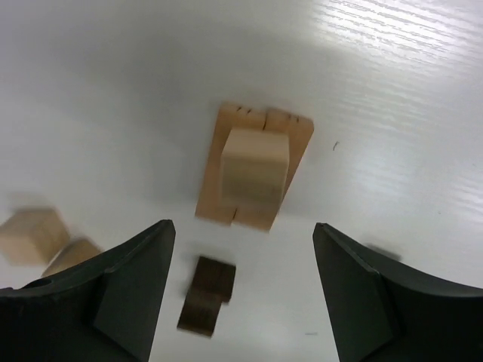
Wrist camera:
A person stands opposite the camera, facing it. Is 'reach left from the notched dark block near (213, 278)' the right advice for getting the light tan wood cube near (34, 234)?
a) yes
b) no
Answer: b
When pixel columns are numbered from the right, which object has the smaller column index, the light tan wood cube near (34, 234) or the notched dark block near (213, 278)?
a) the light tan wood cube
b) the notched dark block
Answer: b
